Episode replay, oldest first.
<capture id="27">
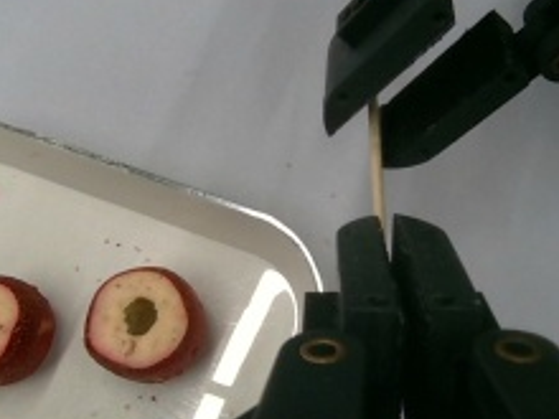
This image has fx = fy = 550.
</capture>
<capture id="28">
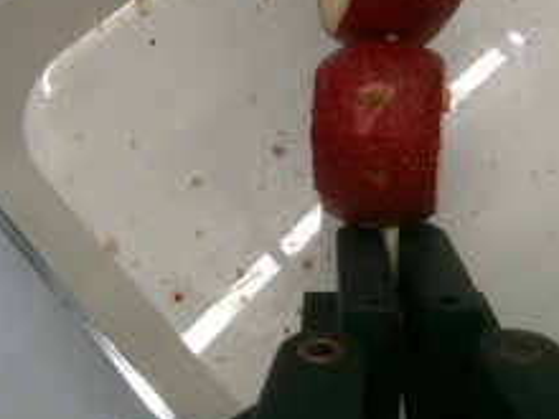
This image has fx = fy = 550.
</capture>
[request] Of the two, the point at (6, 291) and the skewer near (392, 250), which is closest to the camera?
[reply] the skewer near (392, 250)
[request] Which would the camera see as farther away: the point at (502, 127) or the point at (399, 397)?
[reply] the point at (502, 127)
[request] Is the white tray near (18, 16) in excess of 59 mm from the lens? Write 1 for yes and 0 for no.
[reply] 1
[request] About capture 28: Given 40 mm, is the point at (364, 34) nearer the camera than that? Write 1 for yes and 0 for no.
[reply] 0
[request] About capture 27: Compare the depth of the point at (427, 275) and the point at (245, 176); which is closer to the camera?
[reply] the point at (427, 275)
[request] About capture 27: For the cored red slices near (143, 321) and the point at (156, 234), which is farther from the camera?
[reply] the point at (156, 234)
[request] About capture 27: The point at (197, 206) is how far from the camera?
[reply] around 165 mm
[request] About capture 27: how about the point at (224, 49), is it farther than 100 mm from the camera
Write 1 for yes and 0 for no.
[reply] 1
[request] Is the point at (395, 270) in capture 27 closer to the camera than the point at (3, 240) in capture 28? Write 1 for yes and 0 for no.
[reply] 1
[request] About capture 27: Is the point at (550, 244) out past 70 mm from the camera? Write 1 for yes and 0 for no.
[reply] 1
